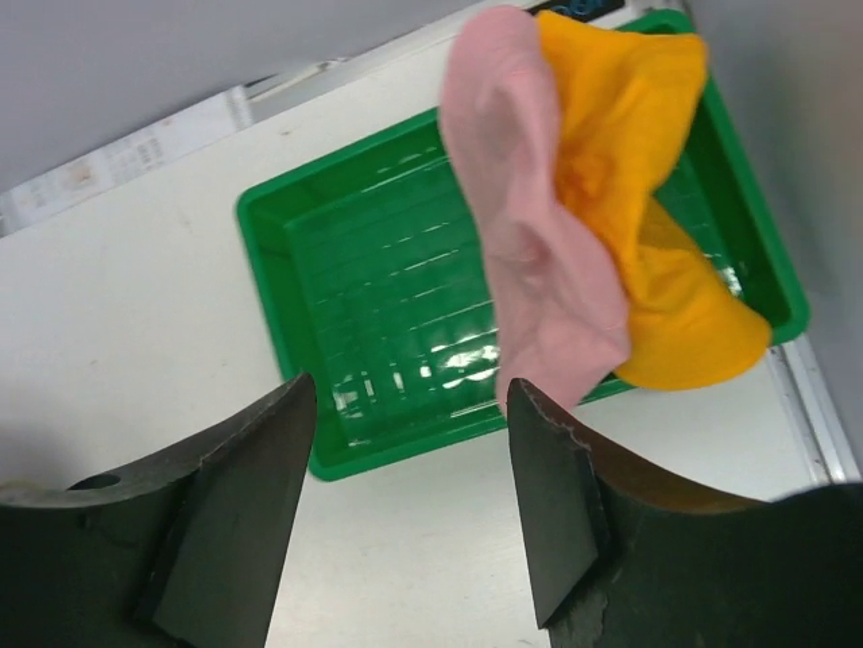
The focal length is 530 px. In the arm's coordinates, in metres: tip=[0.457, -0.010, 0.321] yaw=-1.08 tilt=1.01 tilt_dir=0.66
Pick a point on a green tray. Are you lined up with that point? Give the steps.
Green tray: at (378, 270)
Spot straight below the gripper: (515, 388)
Offset right in the image ≈ -0.121 m
Offset up in the image ≈ 0.103 m
Image right, in the arm's axes = (cos(yaw), sin(yaw)) = (cos(-1.08), sin(-1.08)) = (0.471, -0.882)
Image up, in the arm's axes = (-sin(yaw), cos(yaw)) = (0.882, 0.471)
Move = offset right * image right + offset up * image up = -0.121 * (0.471, -0.882) + 0.103 * (0.882, 0.471) = (0.034, 0.155) m
New position = tip + move = (0.457, -0.010) + (0.034, 0.155) = (0.491, 0.145) m
Distance to move = sqrt(0.034^2 + 0.155^2) = 0.159 m
Lined up (within 0.02 m)? 0.159 >= 0.02, so no
